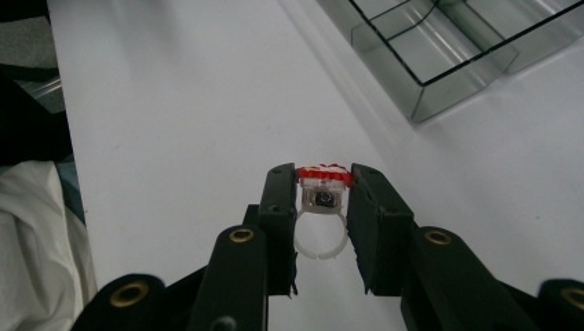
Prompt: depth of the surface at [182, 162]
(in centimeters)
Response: approximately 19.2 cm

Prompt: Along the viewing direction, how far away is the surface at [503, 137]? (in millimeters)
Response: approximately 161 mm

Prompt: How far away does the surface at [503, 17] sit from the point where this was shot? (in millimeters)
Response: approximately 184 mm

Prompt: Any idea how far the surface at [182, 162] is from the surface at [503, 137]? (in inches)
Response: approximately 7.4 in

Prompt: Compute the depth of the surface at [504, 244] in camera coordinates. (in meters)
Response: approximately 0.143 m

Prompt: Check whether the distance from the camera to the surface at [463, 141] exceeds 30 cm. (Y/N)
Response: N

